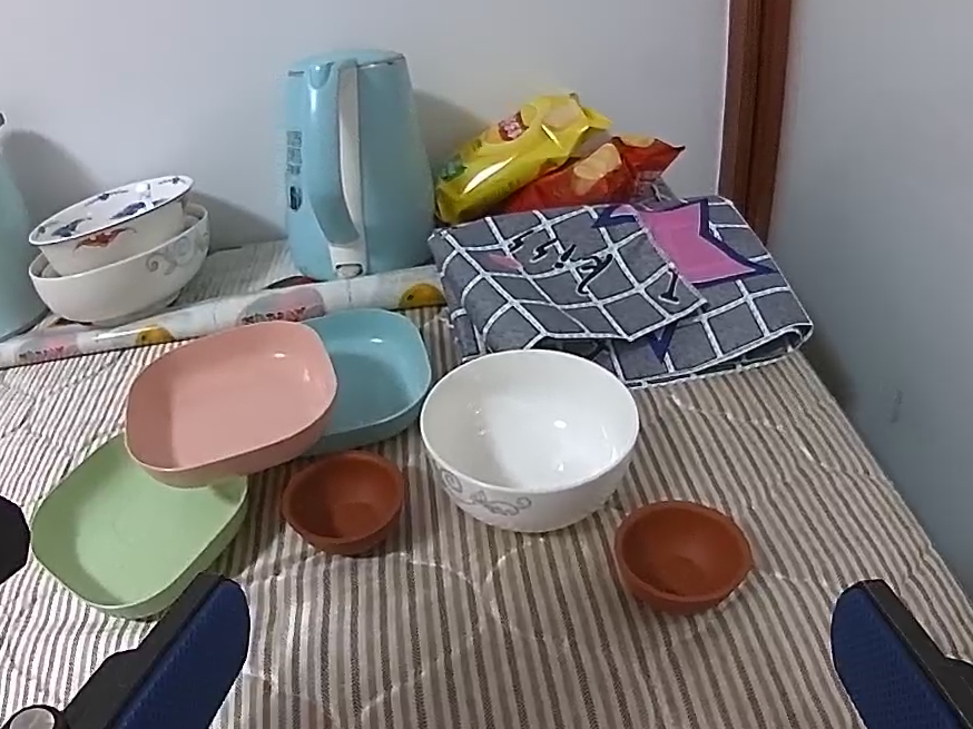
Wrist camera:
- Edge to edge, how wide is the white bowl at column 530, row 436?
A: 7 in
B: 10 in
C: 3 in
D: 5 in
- D
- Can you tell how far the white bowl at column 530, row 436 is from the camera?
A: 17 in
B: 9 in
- A
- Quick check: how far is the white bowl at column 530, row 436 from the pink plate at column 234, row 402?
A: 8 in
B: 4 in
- A
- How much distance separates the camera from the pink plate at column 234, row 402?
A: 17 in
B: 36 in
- A
